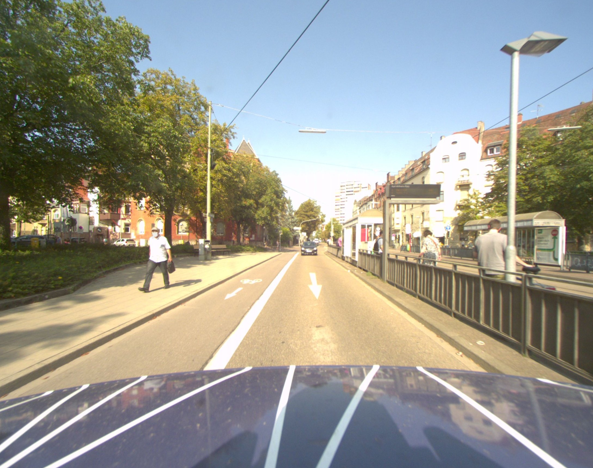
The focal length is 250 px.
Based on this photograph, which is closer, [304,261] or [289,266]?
[289,266]

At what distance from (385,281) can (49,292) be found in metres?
8.64

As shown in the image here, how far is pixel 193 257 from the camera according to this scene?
17.7m

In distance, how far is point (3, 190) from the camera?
9830 mm

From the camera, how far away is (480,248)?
4.18 metres

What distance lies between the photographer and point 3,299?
459 cm

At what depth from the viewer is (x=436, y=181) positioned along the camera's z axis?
4518cm

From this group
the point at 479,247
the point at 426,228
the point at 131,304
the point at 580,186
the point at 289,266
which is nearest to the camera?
the point at 479,247

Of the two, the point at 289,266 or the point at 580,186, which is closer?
the point at 289,266

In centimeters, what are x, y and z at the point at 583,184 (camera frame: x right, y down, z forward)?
(2047, -353, 1804)

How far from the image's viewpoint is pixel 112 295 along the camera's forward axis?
20.8 ft

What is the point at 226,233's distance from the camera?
44078 mm

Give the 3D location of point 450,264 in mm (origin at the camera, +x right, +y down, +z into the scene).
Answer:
(10630, 2143, 17158)

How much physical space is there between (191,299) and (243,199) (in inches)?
853

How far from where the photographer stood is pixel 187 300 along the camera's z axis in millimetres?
6383

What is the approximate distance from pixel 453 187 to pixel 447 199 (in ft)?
6.93

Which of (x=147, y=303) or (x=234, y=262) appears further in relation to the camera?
(x=234, y=262)

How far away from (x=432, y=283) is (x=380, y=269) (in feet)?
11.8

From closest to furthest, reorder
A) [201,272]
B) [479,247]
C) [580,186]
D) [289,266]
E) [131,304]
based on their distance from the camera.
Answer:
1. [479,247]
2. [131,304]
3. [201,272]
4. [289,266]
5. [580,186]

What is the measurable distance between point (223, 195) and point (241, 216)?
6.16 metres

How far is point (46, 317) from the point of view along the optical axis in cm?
458

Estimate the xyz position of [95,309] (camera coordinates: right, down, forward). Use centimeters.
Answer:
(-427, 162, 515)

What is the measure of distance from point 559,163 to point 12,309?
3405 cm
